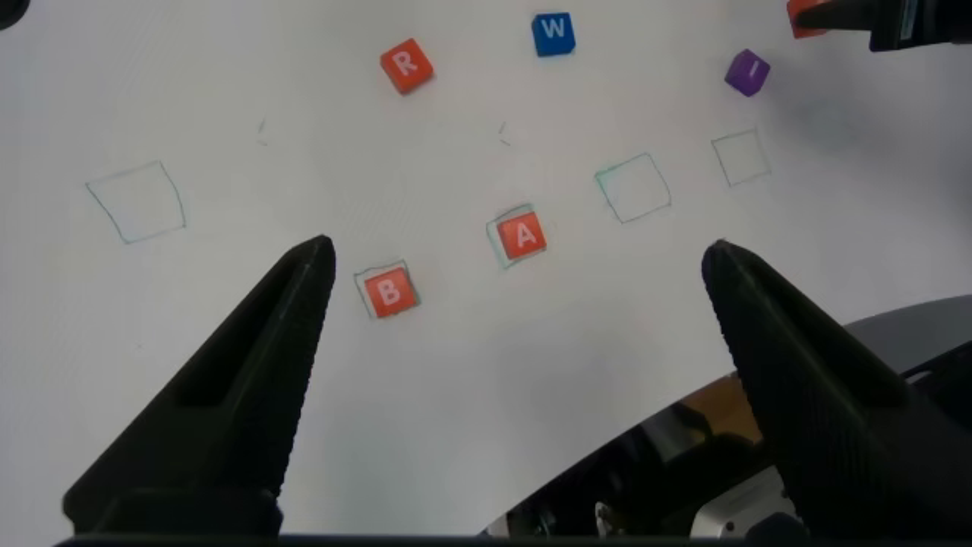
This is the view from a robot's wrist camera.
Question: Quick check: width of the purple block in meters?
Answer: 0.035

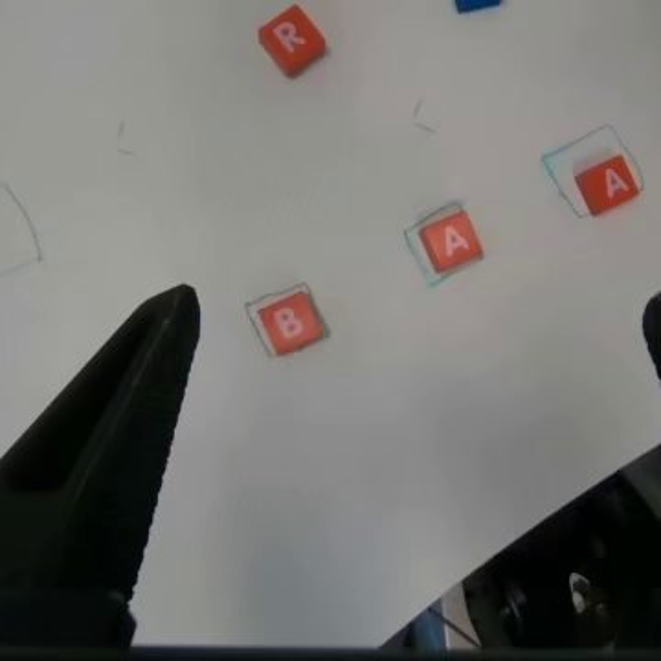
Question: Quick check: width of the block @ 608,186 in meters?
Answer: 0.033

